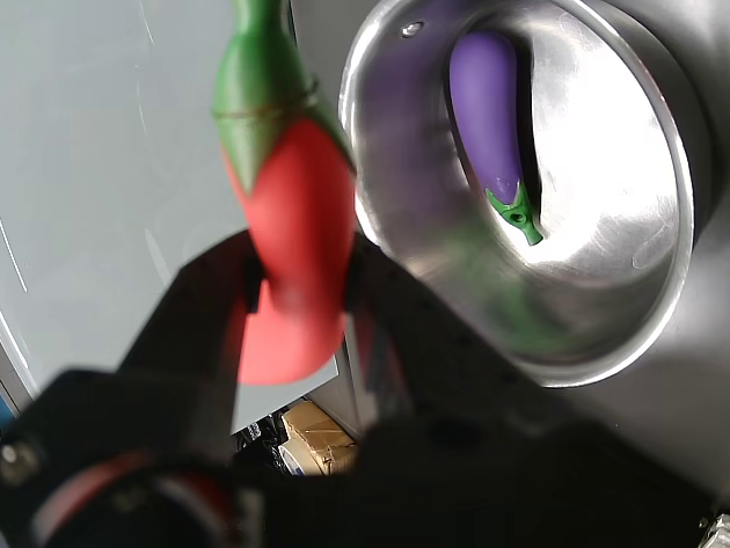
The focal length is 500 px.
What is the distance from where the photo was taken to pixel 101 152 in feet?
1.242

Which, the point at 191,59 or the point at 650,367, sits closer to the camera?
the point at 650,367

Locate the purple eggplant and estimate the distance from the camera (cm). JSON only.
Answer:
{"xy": [490, 112], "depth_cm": 28.2}

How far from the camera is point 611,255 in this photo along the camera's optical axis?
11.12 inches

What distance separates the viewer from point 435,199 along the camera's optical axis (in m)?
0.328

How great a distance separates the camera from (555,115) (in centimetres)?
27.7

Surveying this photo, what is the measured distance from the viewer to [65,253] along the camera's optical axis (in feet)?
1.249

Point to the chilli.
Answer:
[291, 248]

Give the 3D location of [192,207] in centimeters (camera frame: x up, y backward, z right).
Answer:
(6.3, -44.8, -16.2)

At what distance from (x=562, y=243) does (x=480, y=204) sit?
2.52 inches

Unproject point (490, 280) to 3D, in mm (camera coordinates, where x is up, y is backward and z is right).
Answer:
(-4, -321, 82)

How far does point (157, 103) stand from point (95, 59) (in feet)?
0.252

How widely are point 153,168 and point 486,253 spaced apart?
0.296 m

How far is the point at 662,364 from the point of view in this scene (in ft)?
0.922

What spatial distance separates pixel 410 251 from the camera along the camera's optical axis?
31.7 centimetres

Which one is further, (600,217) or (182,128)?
(182,128)

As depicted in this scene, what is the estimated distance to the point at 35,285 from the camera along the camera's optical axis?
0.368 m

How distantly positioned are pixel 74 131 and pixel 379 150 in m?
0.271

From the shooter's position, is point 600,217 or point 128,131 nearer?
point 600,217
